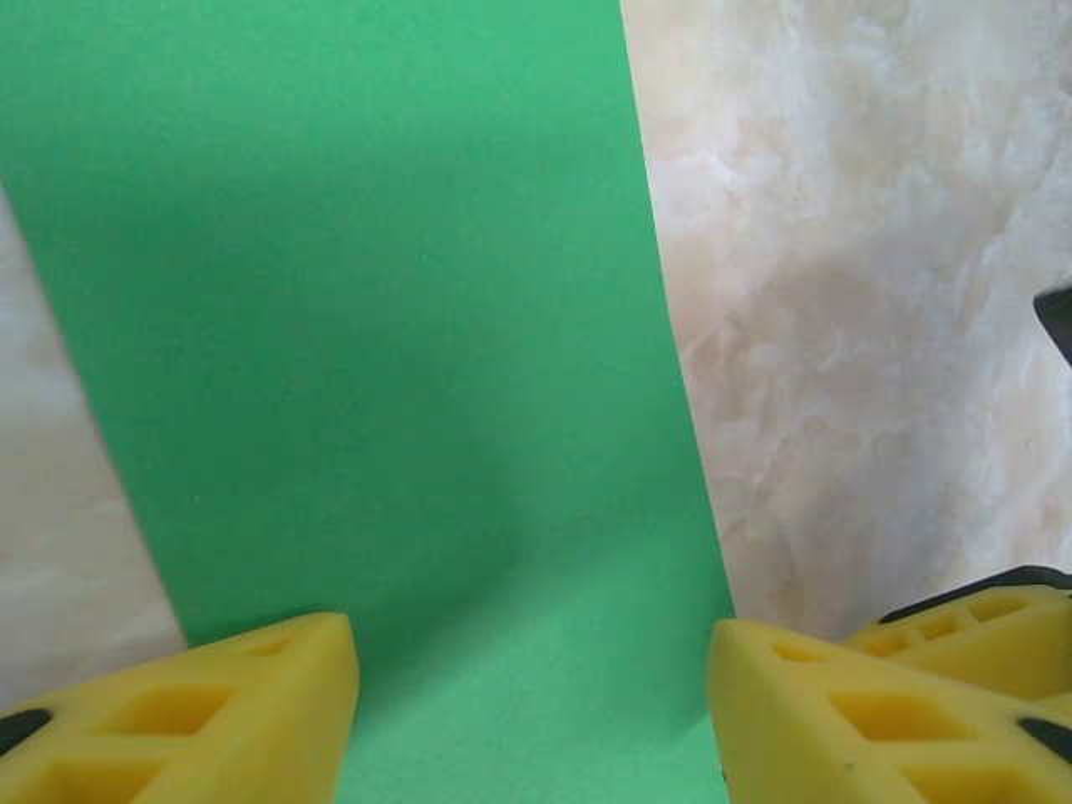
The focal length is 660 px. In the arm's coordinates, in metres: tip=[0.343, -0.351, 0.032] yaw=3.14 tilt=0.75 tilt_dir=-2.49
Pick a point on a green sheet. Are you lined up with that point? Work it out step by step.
Green sheet: at (340, 238)
Going straight down, the gripper lands at: (472, 616)
Error right in the picture ≈ -0.022 m
Error up in the picture ≈ 0.058 m
Picture right, in the arm's axes = (cos(yaw), sin(yaw)) = (cos(3.14), sin(3.14)) = (-1.000, 0.002)
Picture up, in the arm's axes = (-sin(yaw), cos(yaw)) = (-0.002, -1.000)
Move = error right * picture right + error up * picture up = -0.022 * (-1.000, 0.002) + 0.058 * (-0.002, -1.000) = (0.022, -0.058) m
New position = tip + move = (0.343, -0.351) + (0.022, -0.058) = (0.365, -0.409) m
Distance to move = sqrt(0.022^2 + (-0.058)^2) = 0.062 m
Lined up (within 0.02 m)? 0.062 >= 0.02, so no
